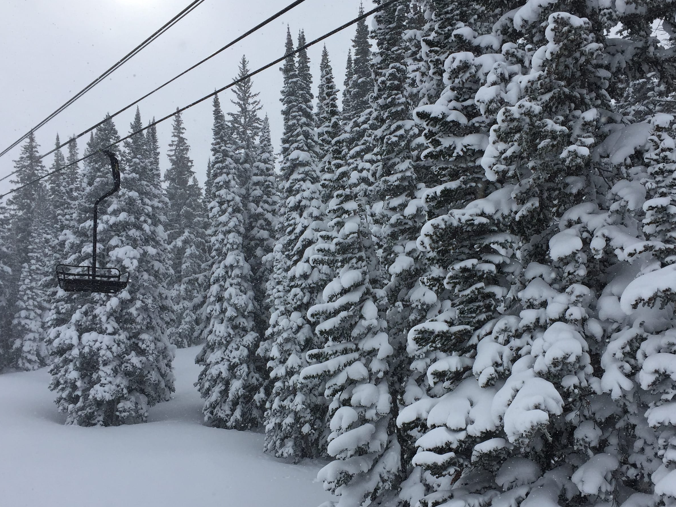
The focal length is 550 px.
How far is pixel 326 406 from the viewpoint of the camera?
27.6 m

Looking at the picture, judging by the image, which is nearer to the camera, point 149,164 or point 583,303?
point 583,303

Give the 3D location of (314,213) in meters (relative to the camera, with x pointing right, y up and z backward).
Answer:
(-1.09, 1.94, -27.53)

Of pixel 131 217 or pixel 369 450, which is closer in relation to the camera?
pixel 369 450

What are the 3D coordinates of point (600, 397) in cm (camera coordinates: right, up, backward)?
(493, -270, -975)

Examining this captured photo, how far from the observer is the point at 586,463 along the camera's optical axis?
9323mm

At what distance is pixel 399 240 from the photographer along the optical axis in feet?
52.6

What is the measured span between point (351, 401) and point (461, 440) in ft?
16.6

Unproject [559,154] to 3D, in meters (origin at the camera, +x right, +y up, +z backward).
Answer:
(4.17, 1.86, -10.09)

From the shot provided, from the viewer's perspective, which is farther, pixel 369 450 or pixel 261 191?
pixel 261 191

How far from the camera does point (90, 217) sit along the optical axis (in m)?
38.3

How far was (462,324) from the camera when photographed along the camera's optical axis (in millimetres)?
11755

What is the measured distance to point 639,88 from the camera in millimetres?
23169

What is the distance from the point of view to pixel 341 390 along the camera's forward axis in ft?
53.1

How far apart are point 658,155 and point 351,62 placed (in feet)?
125

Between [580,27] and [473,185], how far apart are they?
4.16m

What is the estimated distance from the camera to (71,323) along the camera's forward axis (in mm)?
36542

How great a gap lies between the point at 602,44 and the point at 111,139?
37.5m

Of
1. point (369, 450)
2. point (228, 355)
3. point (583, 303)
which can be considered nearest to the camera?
point (583, 303)

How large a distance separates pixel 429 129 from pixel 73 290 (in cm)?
999

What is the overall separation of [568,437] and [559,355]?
8.24 ft

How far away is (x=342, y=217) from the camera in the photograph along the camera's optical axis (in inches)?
636

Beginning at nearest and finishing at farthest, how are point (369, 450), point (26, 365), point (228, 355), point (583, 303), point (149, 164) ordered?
point (583, 303) → point (369, 450) → point (228, 355) → point (149, 164) → point (26, 365)
